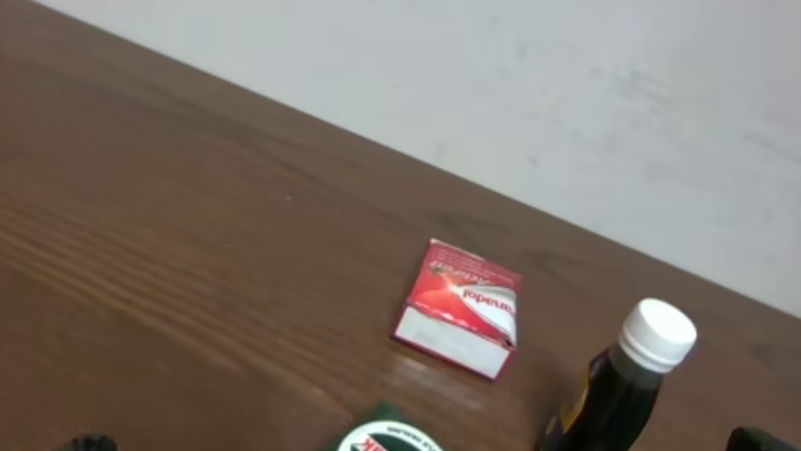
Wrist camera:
Operator: Is the white cap more than 67 mm wide, edge to edge?
[A] Yes
[B] No
Robot: [B] No
Operator: how wide would u say the red box is
[A] 35 mm
[B] 65 mm
Robot: [B] 65 mm
Operator: Tell me the distance between the camera and the red box.
[A] 255 mm
[B] 366 mm
[C] 527 mm
Robot: [B] 366 mm
